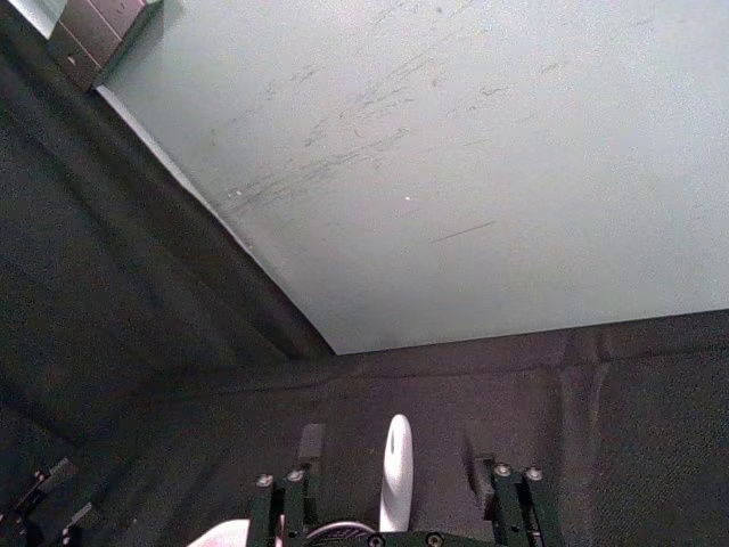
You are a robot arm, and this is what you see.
What is the depth value of the spot at pixel (x=234, y=49)?
A) 67.5 centimeters
B) 37.1 centimeters
A
Which is nearer to the camera, would you say: the spot at pixel (x=104, y=408) or the spot at pixel (x=267, y=132)?
A) the spot at pixel (x=267, y=132)
B) the spot at pixel (x=104, y=408)
A
What's the distance to the spot at pixel (x=83, y=358) from the camera position?
A) 85.6 centimeters
B) 184.4 centimeters
A
Which of the spot at pixel (x=473, y=198) and the spot at pixel (x=41, y=467) is the camera farther from?
A) the spot at pixel (x=473, y=198)
B) the spot at pixel (x=41, y=467)
B
how about the spot at pixel (x=458, y=357), is it farther than 90 centimeters from the camera
A) No
B) Yes
A
Next, the distance between the spot at pixel (x=41, y=467) and the spot at pixel (x=83, y=358).
A) 43.2 centimeters
B) 20.1 centimeters
C) 92.9 centimeters
B
